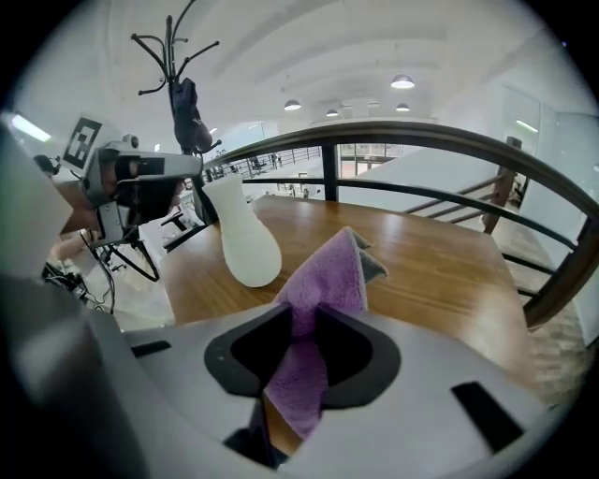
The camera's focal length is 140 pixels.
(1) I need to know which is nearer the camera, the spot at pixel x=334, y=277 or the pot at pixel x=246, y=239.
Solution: the spot at pixel x=334, y=277
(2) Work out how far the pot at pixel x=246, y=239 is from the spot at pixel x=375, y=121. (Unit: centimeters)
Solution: 54.6 centimeters
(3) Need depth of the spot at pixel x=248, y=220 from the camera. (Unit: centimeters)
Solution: 20.5 centimeters
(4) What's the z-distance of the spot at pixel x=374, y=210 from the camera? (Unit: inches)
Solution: 18.0 inches
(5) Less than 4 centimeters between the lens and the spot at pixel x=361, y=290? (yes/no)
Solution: no
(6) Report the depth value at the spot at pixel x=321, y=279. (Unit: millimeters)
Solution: 106 millimeters
